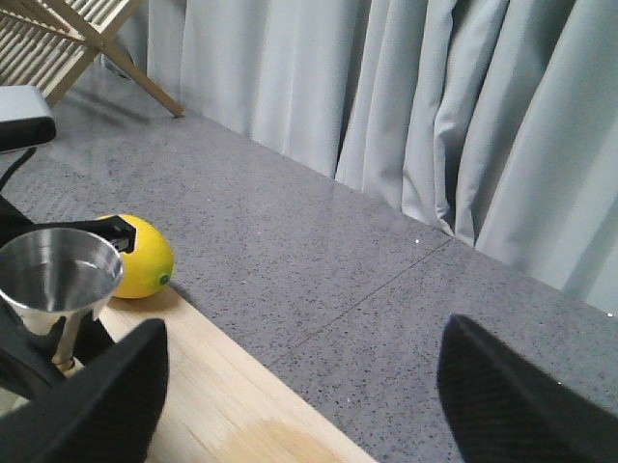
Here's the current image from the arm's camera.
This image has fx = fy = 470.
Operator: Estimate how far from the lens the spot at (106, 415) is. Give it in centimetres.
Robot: That's 7.9cm.
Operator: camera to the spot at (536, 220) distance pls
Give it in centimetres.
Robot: Roughly 54.3cm from the viewpoint.
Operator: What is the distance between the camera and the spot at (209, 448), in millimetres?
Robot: Somewhere near 293mm.
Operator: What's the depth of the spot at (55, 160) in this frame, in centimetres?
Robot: About 63.7cm from the camera.
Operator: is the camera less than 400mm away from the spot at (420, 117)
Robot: no
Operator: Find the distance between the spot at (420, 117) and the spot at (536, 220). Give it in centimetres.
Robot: My estimate is 17.9cm.
